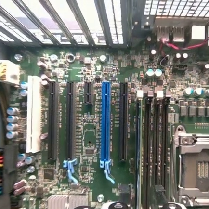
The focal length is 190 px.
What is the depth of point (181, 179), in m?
0.223
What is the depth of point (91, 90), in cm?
21.8
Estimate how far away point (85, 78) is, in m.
0.226
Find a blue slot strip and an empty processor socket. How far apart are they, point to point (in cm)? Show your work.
Blue slot strip: pixel (105, 121), depth ~ 21.9 cm
Empty processor socket: pixel (203, 165), depth ~ 22.5 cm
Gap across the image ~ 12.7 cm
Depth gap = 22.5 - 21.9 = 0.6 cm
Straight-line distance = sqrt(gap across the image**2 + depth gap**2) = sqrt(12.7**2 + 0.6**2) = 12.7 cm
